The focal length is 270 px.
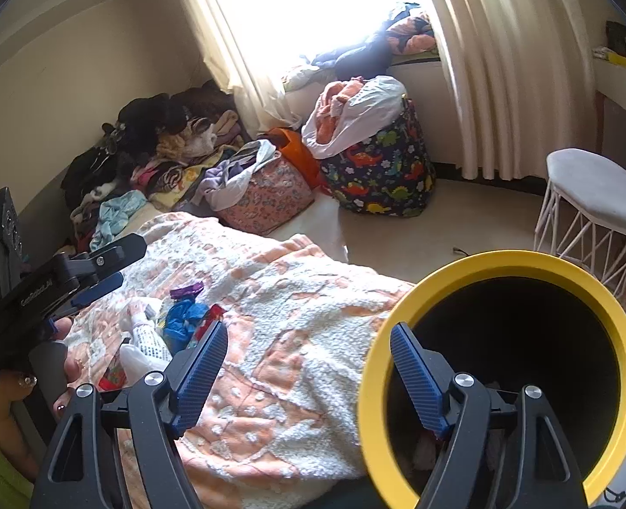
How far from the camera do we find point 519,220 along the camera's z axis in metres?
0.871

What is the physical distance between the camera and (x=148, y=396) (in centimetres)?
6.3

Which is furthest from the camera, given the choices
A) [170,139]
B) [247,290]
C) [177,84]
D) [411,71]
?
[177,84]

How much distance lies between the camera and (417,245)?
101.4 centimetres

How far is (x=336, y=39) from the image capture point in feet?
3.899

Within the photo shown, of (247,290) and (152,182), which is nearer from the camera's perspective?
(247,290)

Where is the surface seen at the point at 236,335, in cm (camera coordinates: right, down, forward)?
(-9.0, 9.5, 29.0)

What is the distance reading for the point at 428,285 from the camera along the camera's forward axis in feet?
0.758

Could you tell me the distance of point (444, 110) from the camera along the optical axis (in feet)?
3.196

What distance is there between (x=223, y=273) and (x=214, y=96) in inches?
68.69

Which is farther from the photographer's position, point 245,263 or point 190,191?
point 190,191

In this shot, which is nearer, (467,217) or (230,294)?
(230,294)

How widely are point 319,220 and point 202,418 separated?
1.240 meters

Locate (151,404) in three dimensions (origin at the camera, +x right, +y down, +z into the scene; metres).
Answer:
(-0.049, 0.046, 0.060)

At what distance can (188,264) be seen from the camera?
0.440 metres

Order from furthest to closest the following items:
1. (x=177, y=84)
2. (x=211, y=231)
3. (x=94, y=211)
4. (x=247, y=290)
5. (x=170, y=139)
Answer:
(x=177, y=84), (x=170, y=139), (x=94, y=211), (x=211, y=231), (x=247, y=290)

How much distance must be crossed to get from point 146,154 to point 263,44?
1.010 meters

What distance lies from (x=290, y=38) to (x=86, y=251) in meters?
1.979

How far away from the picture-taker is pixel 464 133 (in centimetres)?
87.8

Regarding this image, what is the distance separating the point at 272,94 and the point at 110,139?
3.782 feet

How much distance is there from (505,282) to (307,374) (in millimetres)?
220

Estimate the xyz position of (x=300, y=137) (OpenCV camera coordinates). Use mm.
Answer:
(-78, -747, 1577)

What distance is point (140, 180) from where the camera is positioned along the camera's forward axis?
4.563ft
